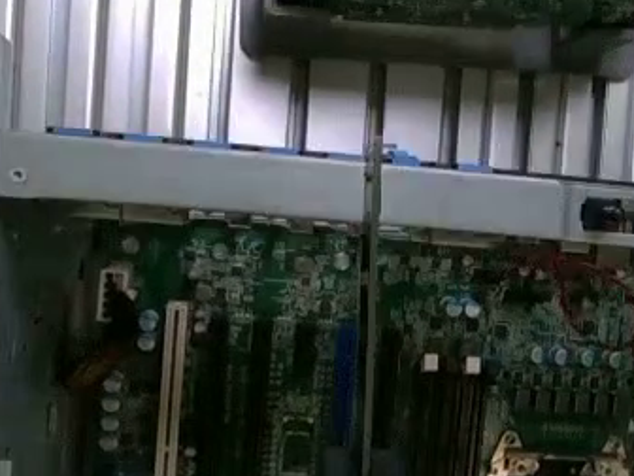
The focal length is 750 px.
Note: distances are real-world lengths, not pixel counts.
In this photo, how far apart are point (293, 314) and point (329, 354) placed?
0.088 ft

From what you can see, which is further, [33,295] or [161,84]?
[161,84]

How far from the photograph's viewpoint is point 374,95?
15.02 inches

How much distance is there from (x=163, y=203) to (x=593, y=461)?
11.33 inches

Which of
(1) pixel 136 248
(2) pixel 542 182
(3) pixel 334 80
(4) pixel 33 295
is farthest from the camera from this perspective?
(3) pixel 334 80

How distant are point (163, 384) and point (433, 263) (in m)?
0.143

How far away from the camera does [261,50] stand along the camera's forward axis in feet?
1.205

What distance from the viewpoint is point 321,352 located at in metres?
0.365

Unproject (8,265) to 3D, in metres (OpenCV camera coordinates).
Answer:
(-0.090, 0.008, 0.213)

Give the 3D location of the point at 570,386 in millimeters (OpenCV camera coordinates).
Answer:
(130, 76, 382)

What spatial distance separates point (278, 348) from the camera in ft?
1.186

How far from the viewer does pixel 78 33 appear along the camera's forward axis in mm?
359

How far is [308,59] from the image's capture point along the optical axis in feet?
1.236

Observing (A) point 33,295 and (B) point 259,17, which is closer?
(A) point 33,295

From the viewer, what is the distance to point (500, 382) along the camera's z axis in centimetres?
37.6

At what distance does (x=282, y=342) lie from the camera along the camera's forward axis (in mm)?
362

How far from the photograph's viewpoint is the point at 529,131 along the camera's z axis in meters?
0.394

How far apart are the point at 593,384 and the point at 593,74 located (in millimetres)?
161

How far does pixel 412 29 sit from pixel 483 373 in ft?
0.565

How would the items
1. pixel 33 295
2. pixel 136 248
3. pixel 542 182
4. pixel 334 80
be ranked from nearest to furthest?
pixel 542 182, pixel 33 295, pixel 136 248, pixel 334 80

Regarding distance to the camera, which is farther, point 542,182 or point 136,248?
point 136,248

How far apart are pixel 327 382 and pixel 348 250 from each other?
0.066 m

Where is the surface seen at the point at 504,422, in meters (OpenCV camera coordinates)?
(0.095, 0.094, 0.377)
